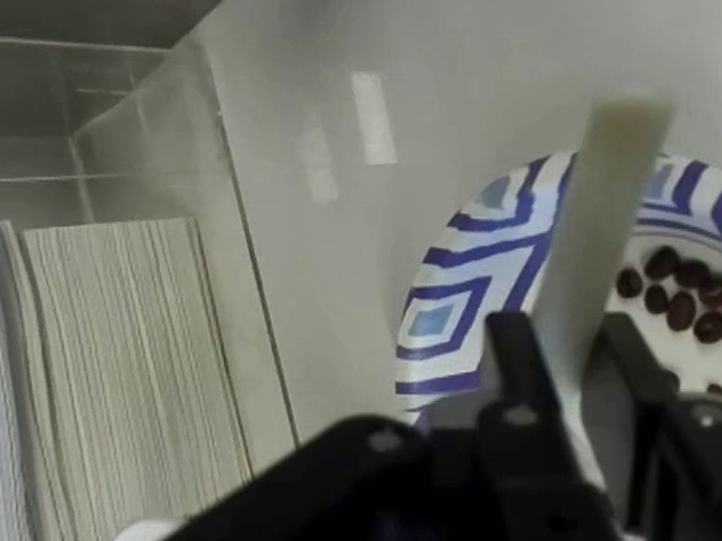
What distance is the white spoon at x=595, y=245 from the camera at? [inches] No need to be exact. 6 in.
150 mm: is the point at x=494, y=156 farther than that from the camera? Yes.
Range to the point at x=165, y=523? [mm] 283 mm.
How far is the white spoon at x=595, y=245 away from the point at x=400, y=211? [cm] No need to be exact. 20 cm.
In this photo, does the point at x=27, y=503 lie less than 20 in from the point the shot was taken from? Yes.
